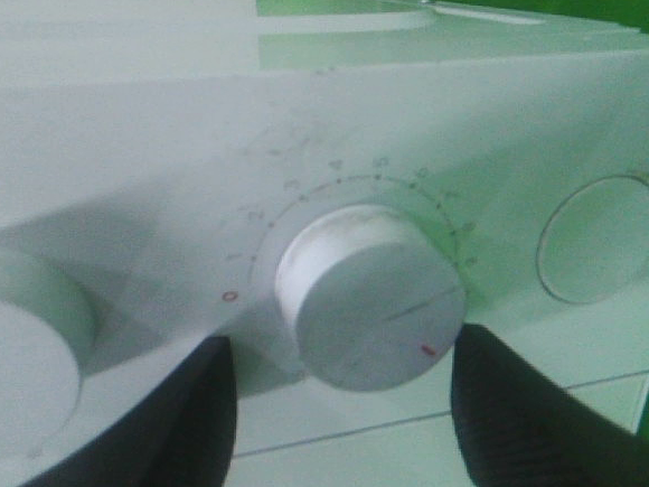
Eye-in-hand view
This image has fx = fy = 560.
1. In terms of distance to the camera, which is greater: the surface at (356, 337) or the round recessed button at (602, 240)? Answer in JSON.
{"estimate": "round recessed button at (602, 240)"}
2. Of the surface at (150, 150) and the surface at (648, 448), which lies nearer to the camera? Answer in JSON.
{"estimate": "surface at (648, 448)"}
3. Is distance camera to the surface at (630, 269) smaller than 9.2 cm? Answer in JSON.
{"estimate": false}
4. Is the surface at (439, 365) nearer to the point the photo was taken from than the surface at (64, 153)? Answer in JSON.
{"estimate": false}
